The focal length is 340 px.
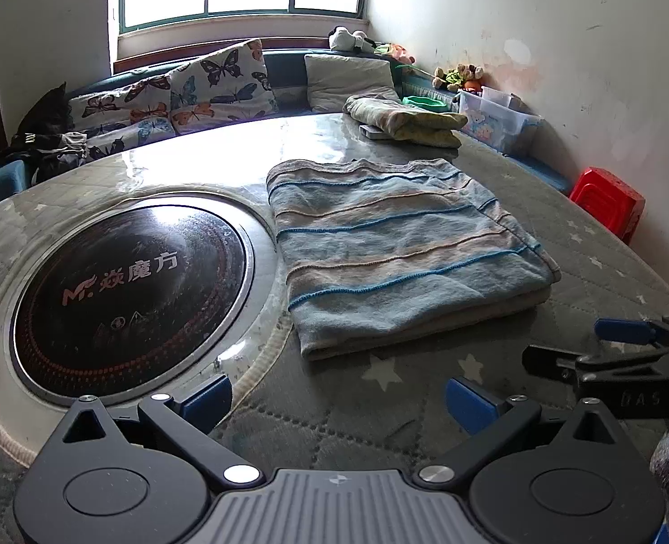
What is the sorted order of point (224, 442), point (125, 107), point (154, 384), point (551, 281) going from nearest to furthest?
point (224, 442)
point (154, 384)
point (551, 281)
point (125, 107)

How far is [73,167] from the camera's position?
106.5cm

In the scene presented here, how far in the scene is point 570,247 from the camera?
32.2 cm

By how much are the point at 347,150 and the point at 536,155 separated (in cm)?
165.6

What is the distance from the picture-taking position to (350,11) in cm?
237.8

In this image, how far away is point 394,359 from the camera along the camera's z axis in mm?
197

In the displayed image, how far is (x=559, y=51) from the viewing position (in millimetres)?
1178

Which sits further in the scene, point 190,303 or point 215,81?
point 215,81

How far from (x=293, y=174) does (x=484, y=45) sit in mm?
2116

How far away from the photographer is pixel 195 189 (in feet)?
1.136

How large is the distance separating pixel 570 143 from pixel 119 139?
7.490 ft

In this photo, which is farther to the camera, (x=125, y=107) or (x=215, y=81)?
(x=215, y=81)

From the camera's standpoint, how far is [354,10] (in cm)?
238.6

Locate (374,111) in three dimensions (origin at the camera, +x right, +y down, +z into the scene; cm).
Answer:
(6.4, -26.4, 50.0)

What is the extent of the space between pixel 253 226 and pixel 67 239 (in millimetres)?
215

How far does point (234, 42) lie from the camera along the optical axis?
185.1cm

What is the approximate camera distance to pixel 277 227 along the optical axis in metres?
0.249

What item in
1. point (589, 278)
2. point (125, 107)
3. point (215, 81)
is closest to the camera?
point (589, 278)

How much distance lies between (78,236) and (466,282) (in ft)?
1.215

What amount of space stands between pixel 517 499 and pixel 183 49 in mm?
2450

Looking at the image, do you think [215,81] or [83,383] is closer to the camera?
[83,383]

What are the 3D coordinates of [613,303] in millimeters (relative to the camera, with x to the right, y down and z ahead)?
(287, 25, 253)

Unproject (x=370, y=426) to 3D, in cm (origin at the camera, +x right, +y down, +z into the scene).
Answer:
(1.9, 8.1, 16.2)
